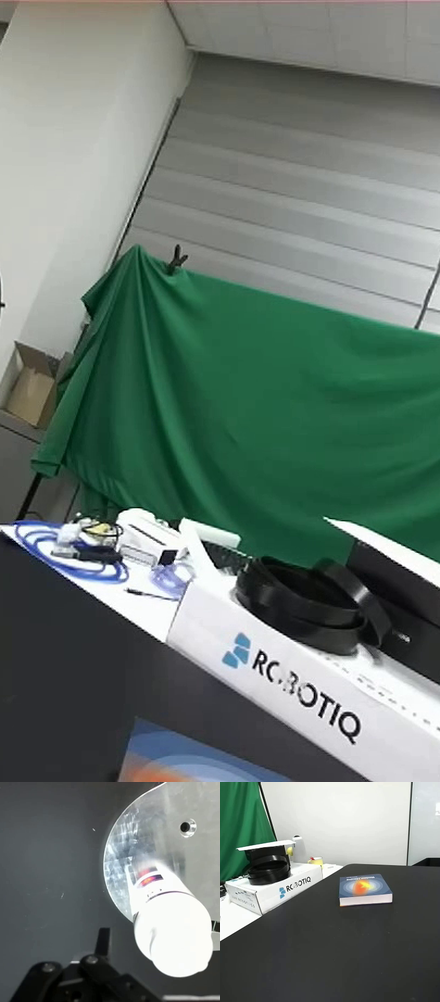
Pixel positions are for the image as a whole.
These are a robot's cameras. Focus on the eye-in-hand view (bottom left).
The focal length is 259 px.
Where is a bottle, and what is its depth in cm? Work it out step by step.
Location: (175, 931)
Endpoints: (133, 923), (208, 912)
Span in pixels = √((208 - 133)² + (923 - 912)²) = 76 px
Real span ≈ 5.3 cm
Depth = focal length · real span / span in pixels = 259 · 5.3 / 76 = 18.1 cm
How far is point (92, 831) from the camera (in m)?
0.251
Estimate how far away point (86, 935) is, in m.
0.289
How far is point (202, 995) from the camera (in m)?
0.319
